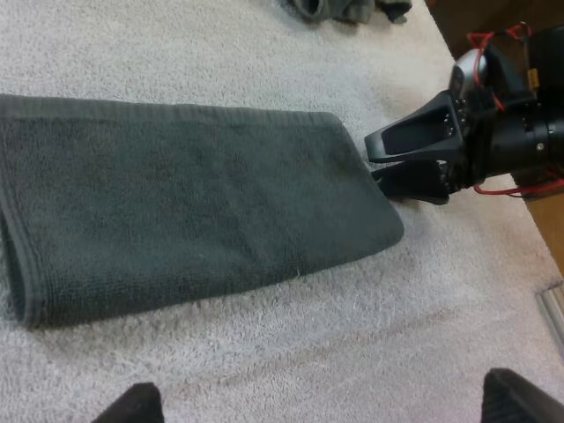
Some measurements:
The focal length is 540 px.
lens-to-pixel (x=48, y=368) distance - 25.6 centimetres
distance camera to pixel (x=457, y=276) - 49.9 centimetres
range to pixel (x=232, y=247) - 33.6 centimetres
depth order pixel (x=350, y=48) vs pixel (x=345, y=241) - farther - pixel (x=350, y=48)
